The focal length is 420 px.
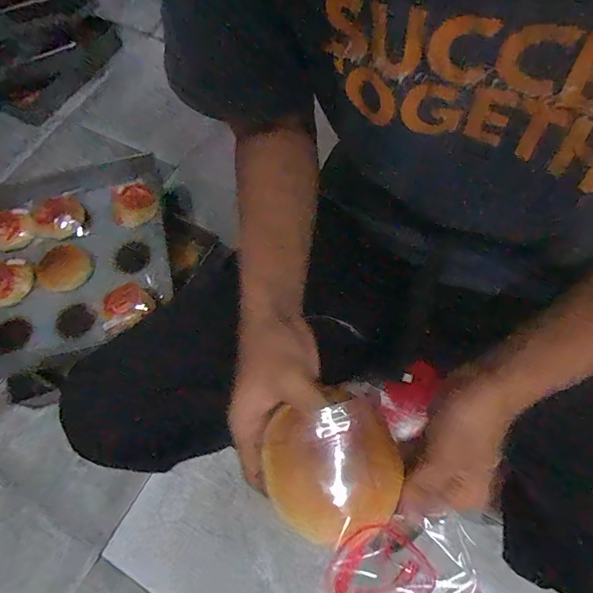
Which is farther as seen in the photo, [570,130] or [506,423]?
[506,423]

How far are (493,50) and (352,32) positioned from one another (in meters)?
0.078

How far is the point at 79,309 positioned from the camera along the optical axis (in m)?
0.875

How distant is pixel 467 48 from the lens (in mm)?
228

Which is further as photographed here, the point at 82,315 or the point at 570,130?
the point at 82,315

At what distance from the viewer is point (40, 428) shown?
88.5cm

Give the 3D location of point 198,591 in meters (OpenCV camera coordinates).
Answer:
(-0.173, 0.522, 0.750)

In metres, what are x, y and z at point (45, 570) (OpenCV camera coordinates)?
(-0.466, 0.509, 0.789)

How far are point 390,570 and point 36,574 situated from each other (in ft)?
2.760

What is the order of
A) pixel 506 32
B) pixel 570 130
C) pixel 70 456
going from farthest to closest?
pixel 70 456
pixel 570 130
pixel 506 32

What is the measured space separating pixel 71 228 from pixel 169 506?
60.4cm

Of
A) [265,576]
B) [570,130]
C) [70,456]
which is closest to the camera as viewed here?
[570,130]

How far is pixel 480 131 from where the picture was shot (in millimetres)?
275

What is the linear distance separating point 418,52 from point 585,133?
4.04 inches

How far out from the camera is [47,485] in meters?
0.841

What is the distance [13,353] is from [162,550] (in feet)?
1.562

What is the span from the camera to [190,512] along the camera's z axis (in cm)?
80.9

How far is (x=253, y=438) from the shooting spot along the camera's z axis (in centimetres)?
27.8

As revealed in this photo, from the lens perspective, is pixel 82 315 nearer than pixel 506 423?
No

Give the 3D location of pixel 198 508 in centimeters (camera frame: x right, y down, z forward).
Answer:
(-18.8, 40.6, 81.1)

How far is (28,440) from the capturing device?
87.4 centimetres

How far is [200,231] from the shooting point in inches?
37.57

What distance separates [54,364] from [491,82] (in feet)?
2.872
